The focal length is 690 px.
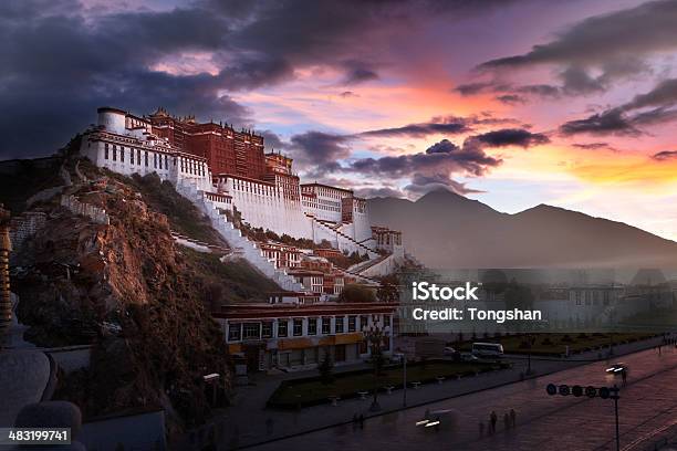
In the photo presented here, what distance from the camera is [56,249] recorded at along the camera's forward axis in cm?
4194

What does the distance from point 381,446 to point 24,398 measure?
16.2 meters

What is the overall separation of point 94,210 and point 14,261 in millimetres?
6122

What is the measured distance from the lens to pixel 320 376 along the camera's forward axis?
176 ft

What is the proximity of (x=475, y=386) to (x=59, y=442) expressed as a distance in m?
42.7

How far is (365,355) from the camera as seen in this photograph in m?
69.9

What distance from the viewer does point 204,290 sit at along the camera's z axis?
55.4 metres

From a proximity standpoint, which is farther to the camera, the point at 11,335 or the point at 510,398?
the point at 510,398

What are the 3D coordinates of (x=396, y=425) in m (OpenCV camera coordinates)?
(3.27, 11.26, 38.66)

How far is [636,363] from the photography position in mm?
68750

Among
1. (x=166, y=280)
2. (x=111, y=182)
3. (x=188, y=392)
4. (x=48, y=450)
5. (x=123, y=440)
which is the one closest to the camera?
(x=48, y=450)

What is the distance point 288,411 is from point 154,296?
444 inches

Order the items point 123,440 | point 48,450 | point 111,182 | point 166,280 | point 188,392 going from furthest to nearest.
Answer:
1. point 111,182
2. point 166,280
3. point 188,392
4. point 123,440
5. point 48,450

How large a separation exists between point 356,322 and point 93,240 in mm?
33078

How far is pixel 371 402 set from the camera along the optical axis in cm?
4525

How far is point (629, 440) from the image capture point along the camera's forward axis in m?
34.4

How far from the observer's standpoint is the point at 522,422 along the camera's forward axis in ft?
128

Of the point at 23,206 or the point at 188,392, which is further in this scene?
the point at 23,206

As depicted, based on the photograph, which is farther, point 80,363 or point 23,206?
point 23,206

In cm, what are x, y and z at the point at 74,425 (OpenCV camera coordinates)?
(-614, 465, 1595)

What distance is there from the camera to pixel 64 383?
102ft

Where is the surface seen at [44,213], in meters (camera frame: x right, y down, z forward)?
(-21.25, -0.84, 49.62)

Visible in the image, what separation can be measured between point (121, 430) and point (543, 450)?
19401 mm
